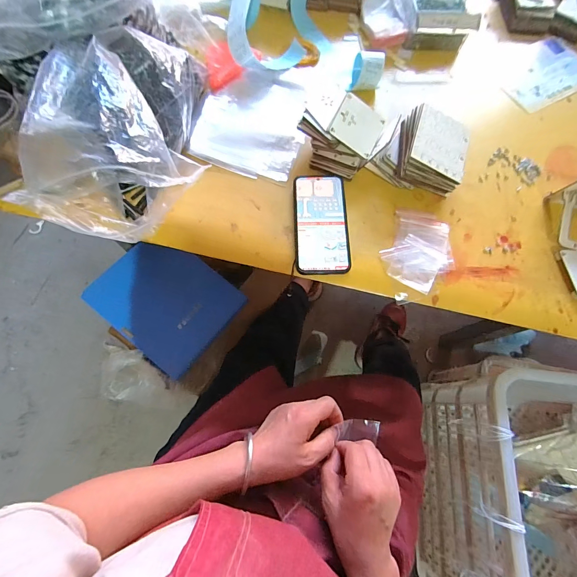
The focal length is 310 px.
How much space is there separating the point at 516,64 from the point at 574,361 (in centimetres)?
105.9

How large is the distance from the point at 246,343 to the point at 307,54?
2.183 feet

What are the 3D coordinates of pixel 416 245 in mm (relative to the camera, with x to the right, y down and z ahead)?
(186, -62, 446)

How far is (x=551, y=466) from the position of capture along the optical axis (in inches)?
26.06

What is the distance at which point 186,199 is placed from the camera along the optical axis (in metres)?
0.45

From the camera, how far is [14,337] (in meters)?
1.10

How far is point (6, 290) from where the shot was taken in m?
1.16

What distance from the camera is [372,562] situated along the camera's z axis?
0.32 m

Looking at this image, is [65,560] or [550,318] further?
[550,318]

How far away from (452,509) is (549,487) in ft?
0.92

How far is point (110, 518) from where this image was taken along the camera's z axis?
31.0 cm

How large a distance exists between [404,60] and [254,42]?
0.30m

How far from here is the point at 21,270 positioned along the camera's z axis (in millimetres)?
1192

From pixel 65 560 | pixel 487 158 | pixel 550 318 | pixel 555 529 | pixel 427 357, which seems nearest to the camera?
pixel 65 560

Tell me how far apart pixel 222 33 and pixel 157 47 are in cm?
18.2

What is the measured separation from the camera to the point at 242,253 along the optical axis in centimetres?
45.1

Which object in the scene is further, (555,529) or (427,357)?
(427,357)

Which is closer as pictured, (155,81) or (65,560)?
(65,560)

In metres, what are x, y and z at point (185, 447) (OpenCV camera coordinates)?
(-0.158, 0.243, 0.469)

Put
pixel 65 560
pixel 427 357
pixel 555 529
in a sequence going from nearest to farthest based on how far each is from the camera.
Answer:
pixel 65 560
pixel 555 529
pixel 427 357

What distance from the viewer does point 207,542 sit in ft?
0.76

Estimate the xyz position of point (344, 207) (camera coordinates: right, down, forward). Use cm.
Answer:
(8.5, -12.3, 46.2)

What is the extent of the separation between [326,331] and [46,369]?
39.14 inches
